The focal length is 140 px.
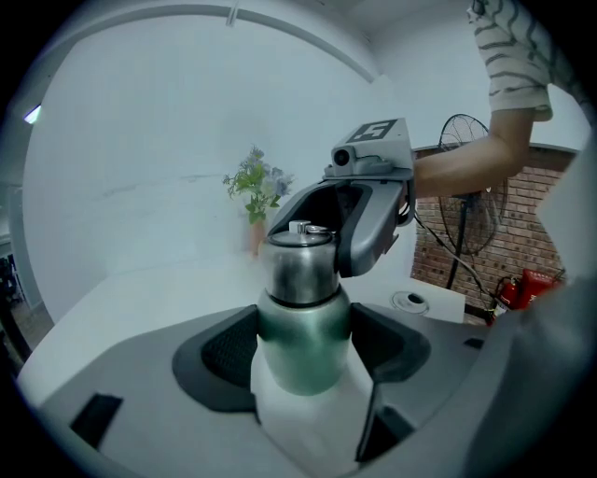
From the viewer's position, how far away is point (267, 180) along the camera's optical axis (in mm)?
303

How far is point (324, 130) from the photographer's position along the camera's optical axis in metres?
0.645

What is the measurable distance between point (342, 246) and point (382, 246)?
0.106 feet

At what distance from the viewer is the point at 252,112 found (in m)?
0.449

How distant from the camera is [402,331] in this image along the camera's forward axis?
0.046 metres

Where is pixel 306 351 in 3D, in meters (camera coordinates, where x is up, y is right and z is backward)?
(-0.063, 0.004, -0.065)

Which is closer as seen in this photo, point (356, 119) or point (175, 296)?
point (175, 296)

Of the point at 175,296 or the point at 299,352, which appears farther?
the point at 175,296

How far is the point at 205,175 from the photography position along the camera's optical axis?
41.3 centimetres

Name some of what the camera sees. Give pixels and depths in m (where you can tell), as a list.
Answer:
- standing fan (462, 222)
- small plant (253, 188): 0.358 m

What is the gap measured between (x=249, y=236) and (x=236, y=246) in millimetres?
61

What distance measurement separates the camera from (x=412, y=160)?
0.097 metres

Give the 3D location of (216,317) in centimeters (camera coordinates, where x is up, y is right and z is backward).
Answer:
(-4.3, -4.4, -6.3)

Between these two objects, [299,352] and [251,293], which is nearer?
[299,352]

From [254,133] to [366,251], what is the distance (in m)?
0.623

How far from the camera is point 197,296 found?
0.804 ft

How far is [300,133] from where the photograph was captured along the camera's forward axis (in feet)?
1.899

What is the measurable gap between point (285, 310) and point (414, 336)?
6.0 centimetres
